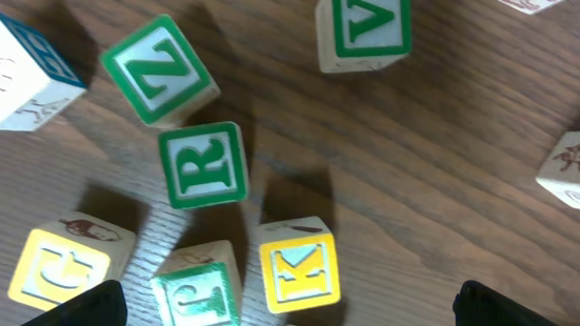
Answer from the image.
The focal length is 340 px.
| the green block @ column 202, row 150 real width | 3.0 cm |
